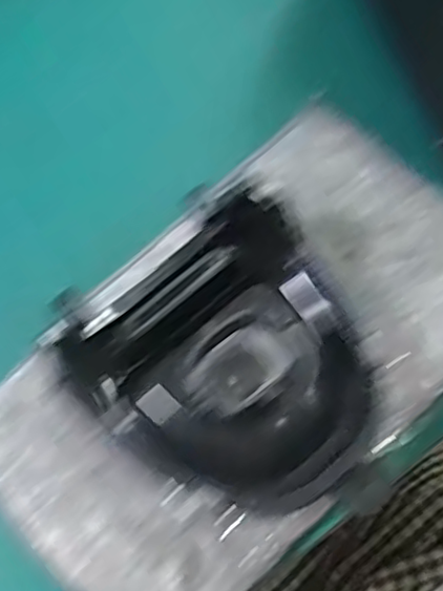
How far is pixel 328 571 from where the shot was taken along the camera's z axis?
536 mm

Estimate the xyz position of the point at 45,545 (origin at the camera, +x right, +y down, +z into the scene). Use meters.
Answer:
(-0.081, 0.115, 0.309)

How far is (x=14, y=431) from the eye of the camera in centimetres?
32.7

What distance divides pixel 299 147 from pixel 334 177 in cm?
2.5

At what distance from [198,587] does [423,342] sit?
0.527 ft

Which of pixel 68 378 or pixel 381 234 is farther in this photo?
pixel 381 234

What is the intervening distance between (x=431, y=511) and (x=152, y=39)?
0.40 metres

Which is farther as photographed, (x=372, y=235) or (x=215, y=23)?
(x=215, y=23)

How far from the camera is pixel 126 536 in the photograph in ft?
1.00

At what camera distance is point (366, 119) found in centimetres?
41.2

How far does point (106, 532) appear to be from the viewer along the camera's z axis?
307 mm

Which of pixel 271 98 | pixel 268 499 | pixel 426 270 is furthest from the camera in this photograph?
pixel 271 98

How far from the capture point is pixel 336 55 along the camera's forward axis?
1.412ft

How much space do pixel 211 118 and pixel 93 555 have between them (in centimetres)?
29.7

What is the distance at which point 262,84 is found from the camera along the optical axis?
46.3cm

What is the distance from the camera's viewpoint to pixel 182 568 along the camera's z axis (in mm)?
295

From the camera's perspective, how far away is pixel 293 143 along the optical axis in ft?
1.24

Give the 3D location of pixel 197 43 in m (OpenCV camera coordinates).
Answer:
(-0.015, -0.164, 0.471)

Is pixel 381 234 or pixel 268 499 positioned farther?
pixel 381 234

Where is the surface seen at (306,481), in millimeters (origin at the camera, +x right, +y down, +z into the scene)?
(36, 79, 287)

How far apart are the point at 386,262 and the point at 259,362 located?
93 millimetres

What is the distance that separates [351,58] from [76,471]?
285 millimetres

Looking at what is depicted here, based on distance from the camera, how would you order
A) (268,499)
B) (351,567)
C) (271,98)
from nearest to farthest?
(268,499) < (271,98) < (351,567)
